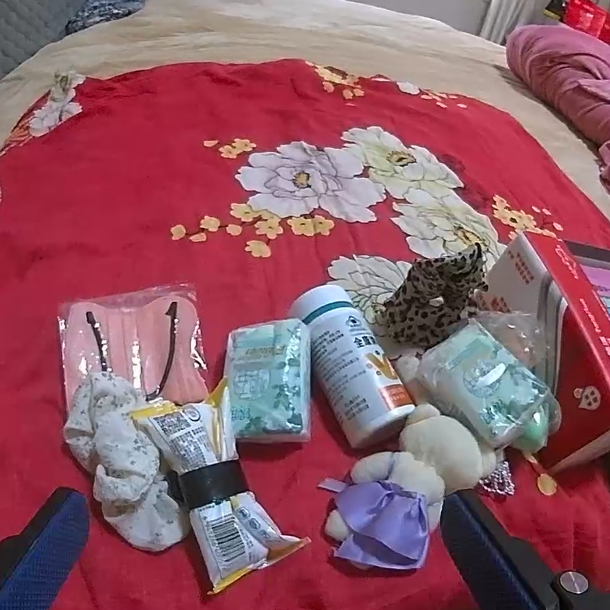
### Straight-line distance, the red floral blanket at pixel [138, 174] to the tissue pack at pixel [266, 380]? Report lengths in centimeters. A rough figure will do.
30

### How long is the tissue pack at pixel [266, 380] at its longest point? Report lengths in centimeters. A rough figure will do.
8

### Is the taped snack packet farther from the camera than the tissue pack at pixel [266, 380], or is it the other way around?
tissue pack

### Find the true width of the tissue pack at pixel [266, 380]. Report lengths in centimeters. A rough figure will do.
5

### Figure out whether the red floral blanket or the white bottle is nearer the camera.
white bottle

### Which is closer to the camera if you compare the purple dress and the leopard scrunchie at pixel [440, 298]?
purple dress

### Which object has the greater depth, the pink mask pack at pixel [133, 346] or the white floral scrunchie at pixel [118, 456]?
pink mask pack

